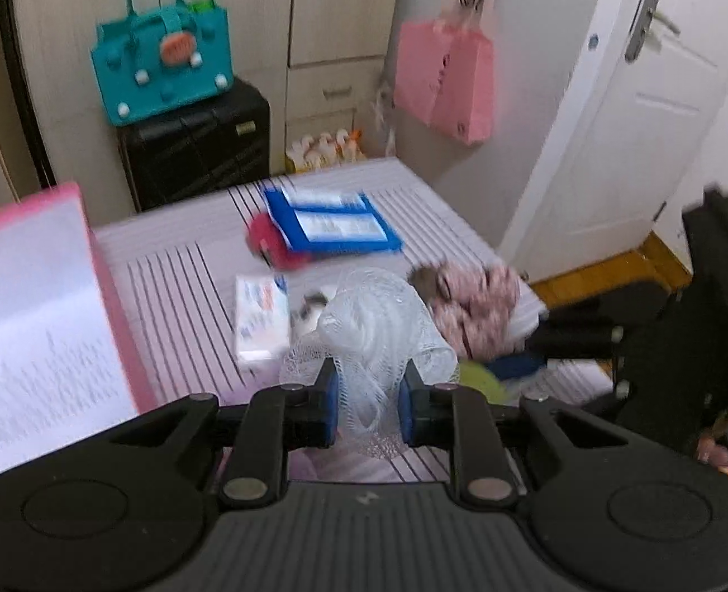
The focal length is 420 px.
The camera is separated from point column 420, row 335 by 15.4 cm.
The front-to-back separation from point column 391, row 400 back to point column 151, row 290 is 19.6 cm.
Seen from the camera, of point column 298, row 355 and point column 387, row 6 the further one is point column 387, row 6.
Point column 391, row 400 and point column 151, row 290 sit about 28.1 cm from each other.
The depth of point column 362, row 381 is 14.1 cm.
As the crow flies, point column 362, row 381 to point column 420, row 335 is 2.9 cm.
